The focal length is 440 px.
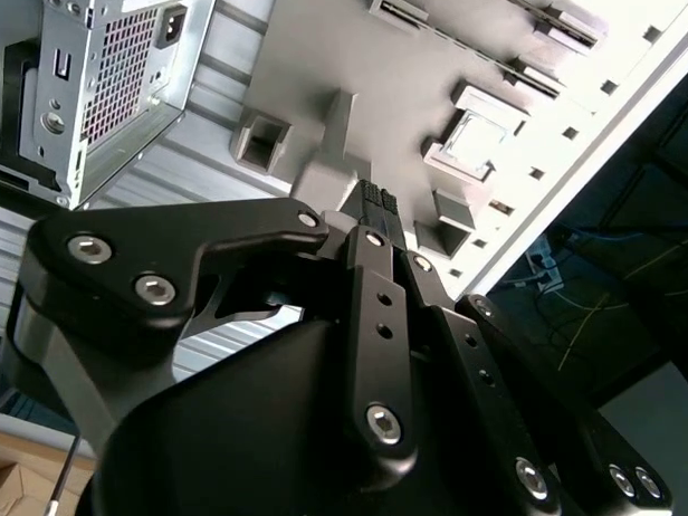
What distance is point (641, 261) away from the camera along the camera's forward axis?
4.444ft

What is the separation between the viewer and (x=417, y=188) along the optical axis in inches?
14.82

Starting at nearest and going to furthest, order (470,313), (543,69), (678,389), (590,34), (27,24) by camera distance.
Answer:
(470,313)
(27,24)
(590,34)
(543,69)
(678,389)

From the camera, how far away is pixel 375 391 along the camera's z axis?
0.072m

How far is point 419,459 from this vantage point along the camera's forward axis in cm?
7.4

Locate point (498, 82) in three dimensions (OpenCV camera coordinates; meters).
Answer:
(0.114, -0.130, 0.323)

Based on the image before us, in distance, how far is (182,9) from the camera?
0.281 meters

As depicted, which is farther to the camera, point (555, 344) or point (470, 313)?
point (555, 344)

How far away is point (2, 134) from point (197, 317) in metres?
0.167

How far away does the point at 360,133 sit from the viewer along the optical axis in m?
0.350

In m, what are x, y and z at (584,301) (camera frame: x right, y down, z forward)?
(0.792, 0.141, 1.451)

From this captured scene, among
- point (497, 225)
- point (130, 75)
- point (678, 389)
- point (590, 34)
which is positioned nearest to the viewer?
point (130, 75)

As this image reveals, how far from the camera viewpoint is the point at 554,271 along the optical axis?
1370 millimetres

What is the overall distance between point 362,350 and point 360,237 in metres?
0.049

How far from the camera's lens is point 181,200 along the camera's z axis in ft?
1.320

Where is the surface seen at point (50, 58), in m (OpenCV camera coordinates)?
(-0.114, -0.077, 0.168)

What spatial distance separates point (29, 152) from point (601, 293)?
1.577 m

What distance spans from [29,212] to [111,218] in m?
0.173

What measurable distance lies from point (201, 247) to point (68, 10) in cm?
13.5

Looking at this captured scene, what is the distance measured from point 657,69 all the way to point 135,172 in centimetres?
42.3

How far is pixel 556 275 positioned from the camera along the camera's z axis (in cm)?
137.6

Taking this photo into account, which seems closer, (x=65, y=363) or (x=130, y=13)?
(x=65, y=363)

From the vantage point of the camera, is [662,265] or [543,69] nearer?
[543,69]
